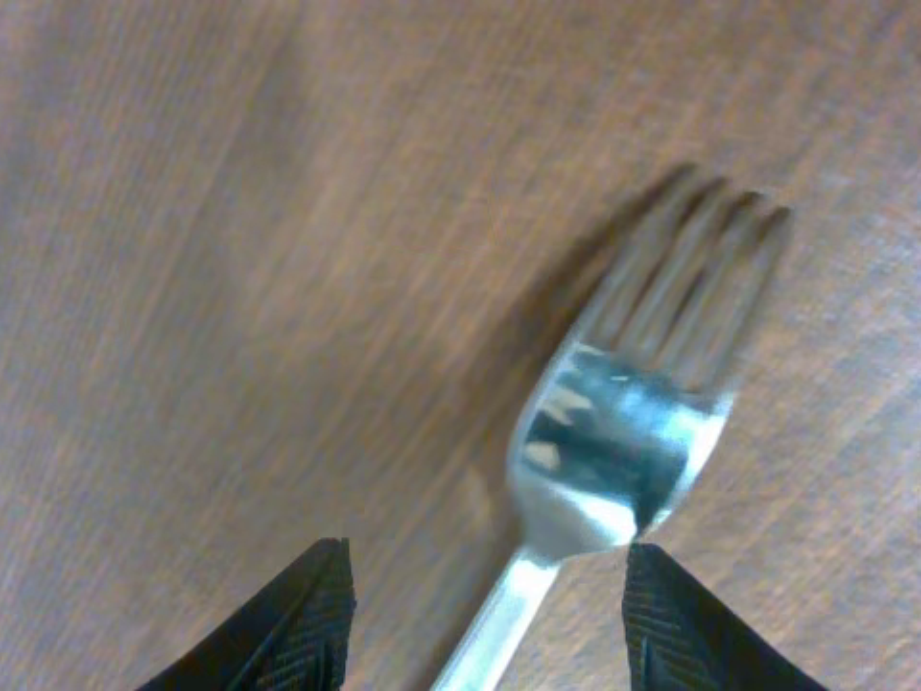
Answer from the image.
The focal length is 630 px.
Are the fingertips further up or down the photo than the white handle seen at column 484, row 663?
In the photo, the fingertips appear further up.
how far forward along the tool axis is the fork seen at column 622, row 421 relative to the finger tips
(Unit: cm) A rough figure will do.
2 cm.
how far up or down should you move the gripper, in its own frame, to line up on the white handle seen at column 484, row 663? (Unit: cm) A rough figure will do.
It's 4 cm down.
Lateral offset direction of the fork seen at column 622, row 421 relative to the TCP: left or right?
Right, as far as I can tell.
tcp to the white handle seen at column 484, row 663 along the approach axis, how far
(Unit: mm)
Approx. 16 mm.
